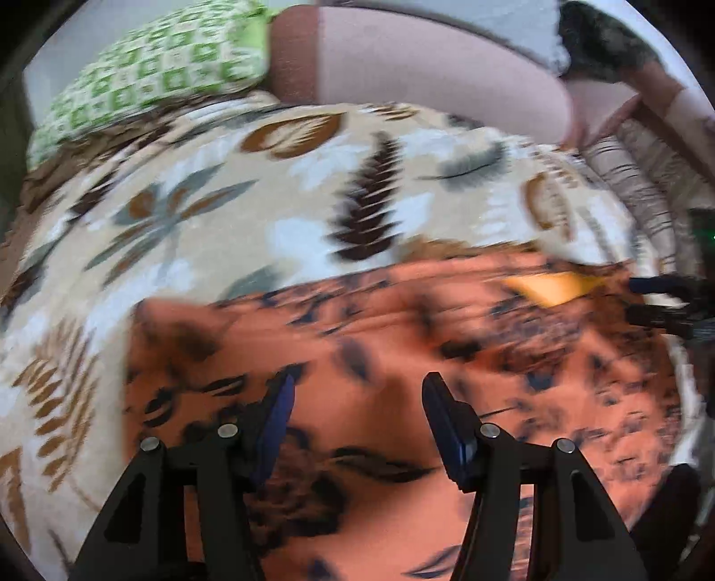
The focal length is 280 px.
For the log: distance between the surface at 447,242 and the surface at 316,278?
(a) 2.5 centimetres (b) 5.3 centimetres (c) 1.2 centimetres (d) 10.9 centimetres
(d)
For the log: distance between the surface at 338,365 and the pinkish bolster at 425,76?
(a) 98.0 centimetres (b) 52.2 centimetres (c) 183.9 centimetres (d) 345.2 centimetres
(b)
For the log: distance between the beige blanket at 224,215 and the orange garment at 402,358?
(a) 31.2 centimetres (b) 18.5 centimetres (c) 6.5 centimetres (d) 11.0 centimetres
(b)
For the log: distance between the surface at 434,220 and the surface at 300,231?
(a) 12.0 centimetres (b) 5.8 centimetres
(a)
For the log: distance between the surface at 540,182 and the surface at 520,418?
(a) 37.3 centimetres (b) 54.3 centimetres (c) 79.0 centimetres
(a)
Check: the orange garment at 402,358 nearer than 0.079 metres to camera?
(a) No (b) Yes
(a)
